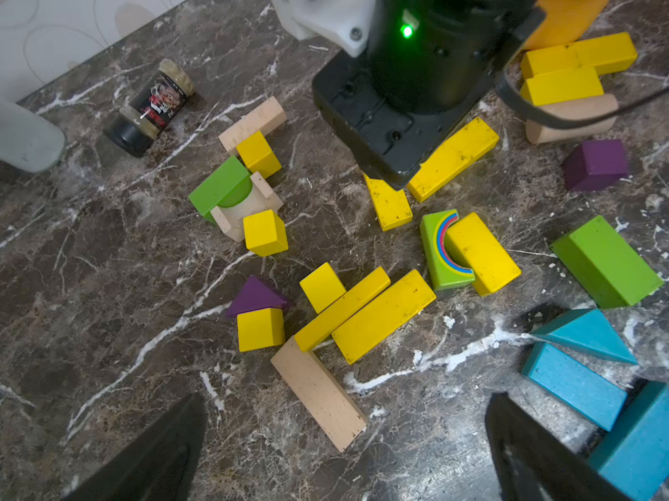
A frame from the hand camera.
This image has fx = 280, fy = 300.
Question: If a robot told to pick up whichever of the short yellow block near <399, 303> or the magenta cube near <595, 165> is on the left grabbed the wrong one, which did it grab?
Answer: The magenta cube.

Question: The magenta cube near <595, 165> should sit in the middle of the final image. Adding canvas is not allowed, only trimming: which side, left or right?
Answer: Left.

